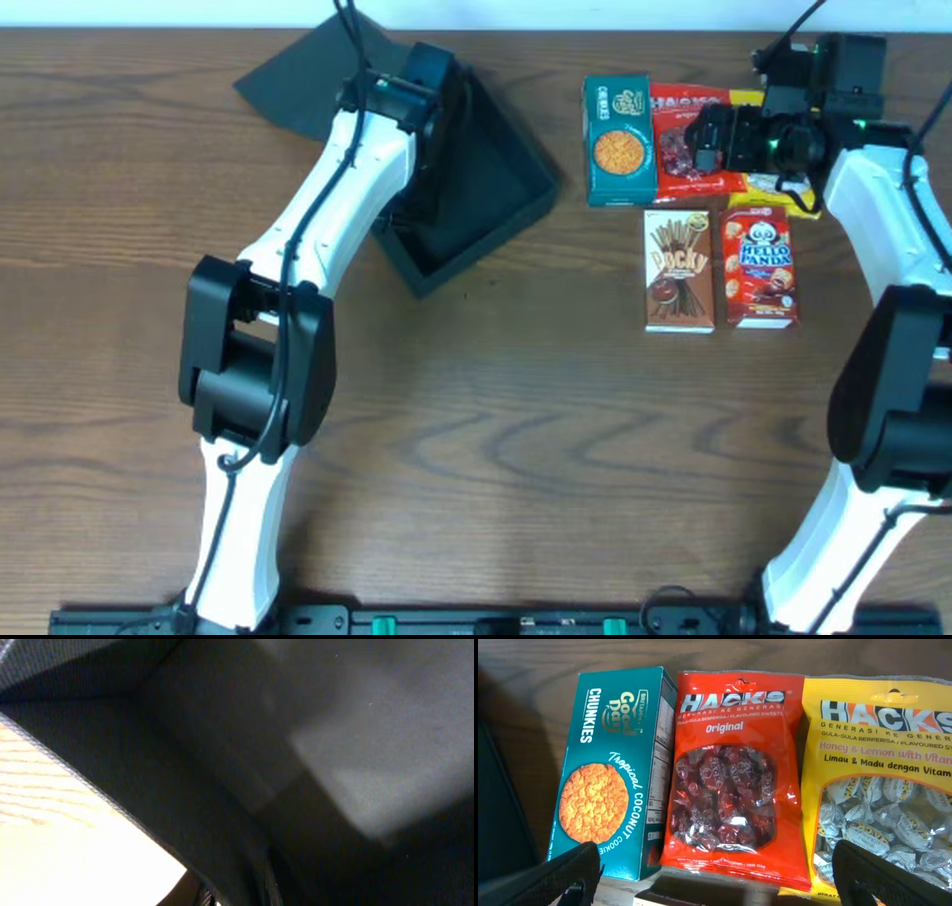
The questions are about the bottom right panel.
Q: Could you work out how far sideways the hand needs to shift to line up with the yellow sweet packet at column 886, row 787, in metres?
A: Roughly 0.107 m to the right for the yellow sweet packet at column 886, row 787.
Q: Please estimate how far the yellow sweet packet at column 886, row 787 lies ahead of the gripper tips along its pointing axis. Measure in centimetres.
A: Estimated 6.0 cm.
